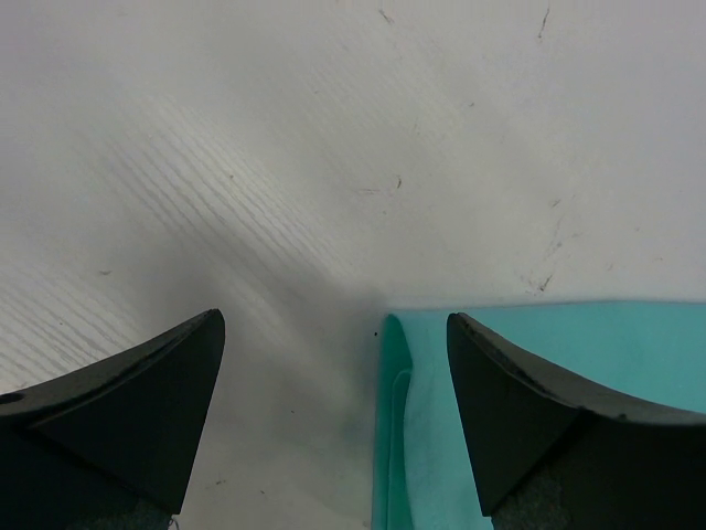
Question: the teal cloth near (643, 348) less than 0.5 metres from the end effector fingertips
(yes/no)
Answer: yes

